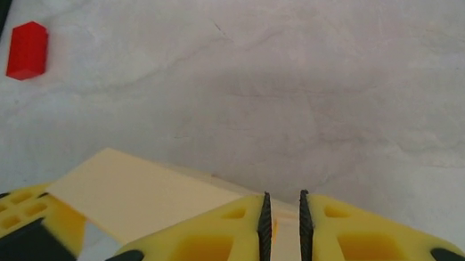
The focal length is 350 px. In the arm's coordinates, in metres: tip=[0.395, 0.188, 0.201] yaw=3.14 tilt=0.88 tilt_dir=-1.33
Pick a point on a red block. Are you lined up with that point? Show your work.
Red block: pixel (28, 44)
Where the gripper would land if lowered straight down: (355, 219)
Offset right in the image ≈ -0.350 m
Offset up in the image ≈ 0.189 m
Image right, in the arm's axes = (cos(yaw), sin(yaw)) = (cos(3.14), sin(3.14)) = (-1.000, 0.002)
Image up, in the arm's axes = (-sin(yaw), cos(yaw)) = (-0.002, -1.000)
Move = offset right · image right + offset up · image up = -0.350 · (-1.000, 0.002) + 0.189 · (-0.002, -1.000) = (0.350, -0.190) m
New position = tip + move = (0.395, 0.188) + (0.350, -0.190) = (0.745, -0.002) m
Length of the move = √(0.350² + (-0.190)²) = 0.398 m
Lined up (within 0.02 m)? 0.398 ≥ 0.02, so no
